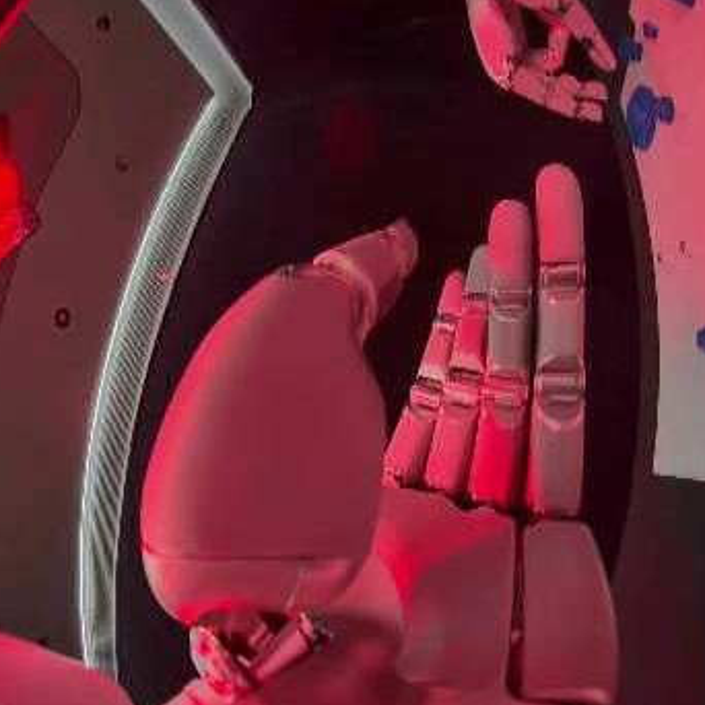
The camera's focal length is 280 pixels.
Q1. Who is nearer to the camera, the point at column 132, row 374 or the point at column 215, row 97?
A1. The point at column 132, row 374.

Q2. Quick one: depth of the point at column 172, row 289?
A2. About 1.24 metres.

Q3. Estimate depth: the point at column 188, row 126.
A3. About 1.31 metres.

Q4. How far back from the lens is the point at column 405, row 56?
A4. About 0.92 metres.

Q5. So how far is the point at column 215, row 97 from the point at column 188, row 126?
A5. About 0.28 metres.

